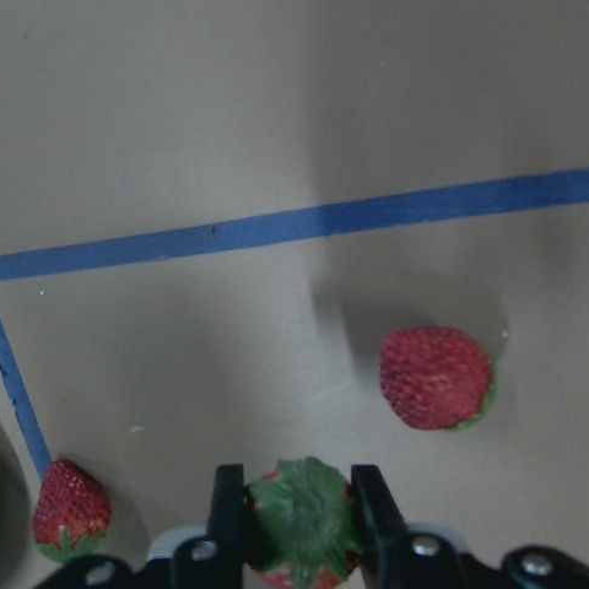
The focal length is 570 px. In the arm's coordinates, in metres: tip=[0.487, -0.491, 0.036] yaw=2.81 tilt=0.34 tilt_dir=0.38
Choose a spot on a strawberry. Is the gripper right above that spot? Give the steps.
Strawberry: pixel (71, 520)
Going straight down, the gripper lands at: (322, 418)
Offset right in the picture ≈ -0.092 m
Offset up in the picture ≈ -0.043 m
Picture right, in the arm's axes = (cos(yaw), sin(yaw)) = (cos(2.81), sin(2.81)) = (-0.946, 0.326)
Picture up, in the arm's axes = (-sin(yaw), cos(yaw)) = (-0.326, -0.946)
Move = offset right * picture right + offset up * picture up = -0.092 * (-0.946, 0.326) + (-0.043) * (-0.326, -0.946) = (0.101, 0.011) m
Target = tip + move = (0.487, -0.491) + (0.101, 0.011) = (0.588, -0.480) m
Length of the move = sqrt(0.101^2 + 0.011^2) = 0.102 m
Lined up (within 0.02 m)? 0.102 >= 0.02, so no
